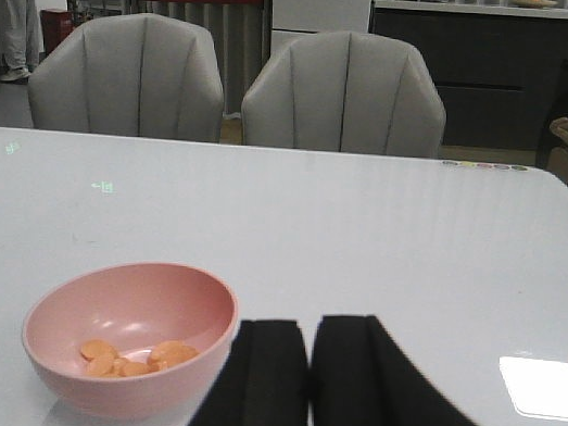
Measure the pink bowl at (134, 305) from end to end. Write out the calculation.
Physical span ~ 12.5 cm
Opposite edges: (37, 371), (236, 305)
Span in pixels = sqrt((236 - 37)**2 + (371 - 305)**2) = 210 px
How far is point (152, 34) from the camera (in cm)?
137.7
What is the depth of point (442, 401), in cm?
8.3
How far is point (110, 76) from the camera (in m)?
1.378
